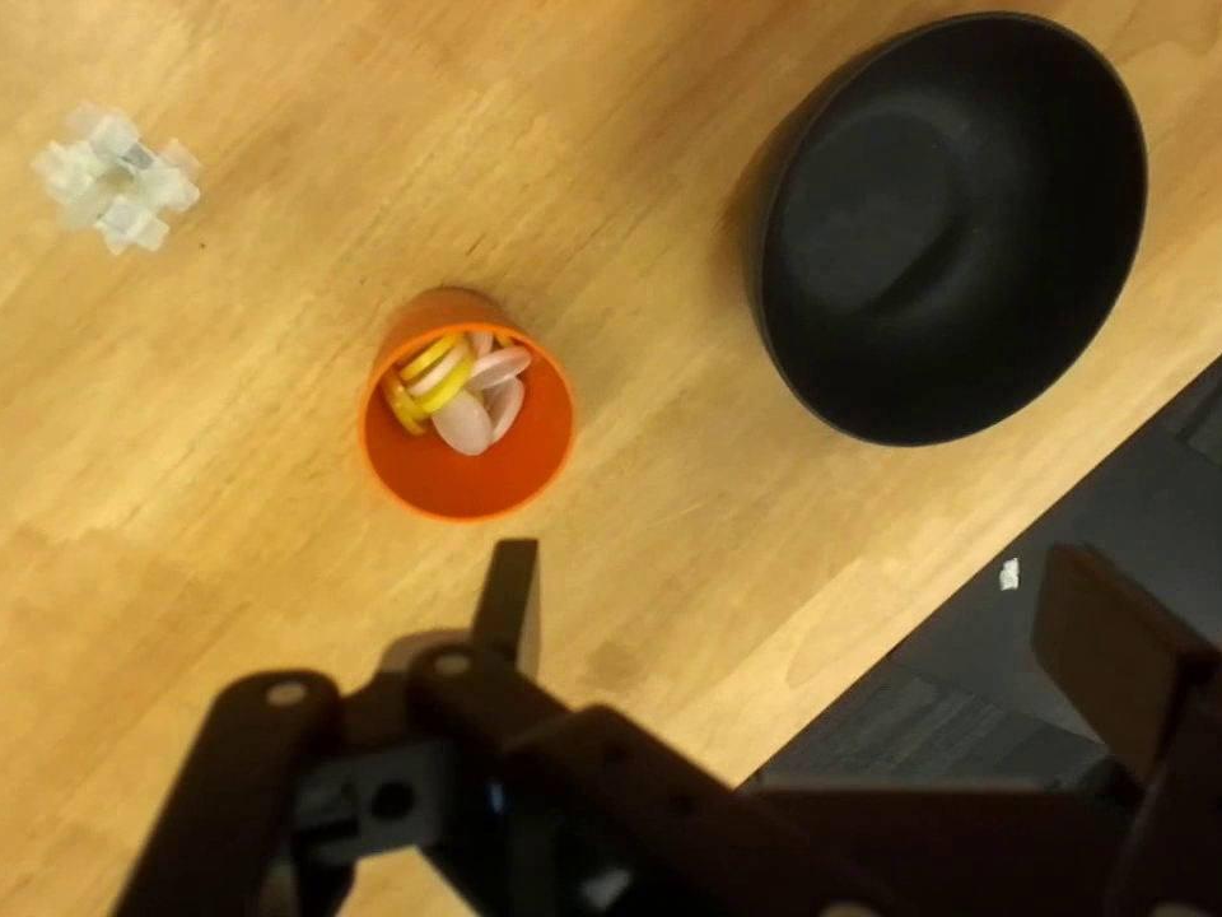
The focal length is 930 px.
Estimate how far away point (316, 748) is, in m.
0.101
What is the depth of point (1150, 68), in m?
0.427
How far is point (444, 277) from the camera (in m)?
0.392
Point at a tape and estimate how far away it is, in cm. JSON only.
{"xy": [116, 178], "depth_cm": 34.6}
